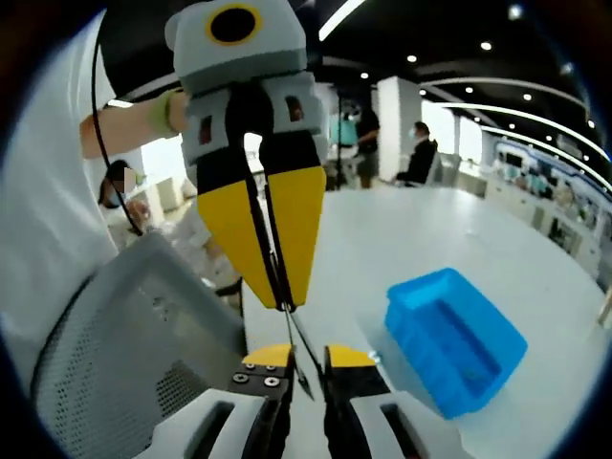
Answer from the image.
**Question:** Looking at this photo, what's the depth of the container at 454,345 in centimetres?
**Answer:** 17.5

**Question:** How far back from the lens is the surface at 389,264 in centimetres?
**Answer:** 33.6

**Question:** distance camera the surface at 174,306
(Unit: centimetres)
**Answer:** 17.3

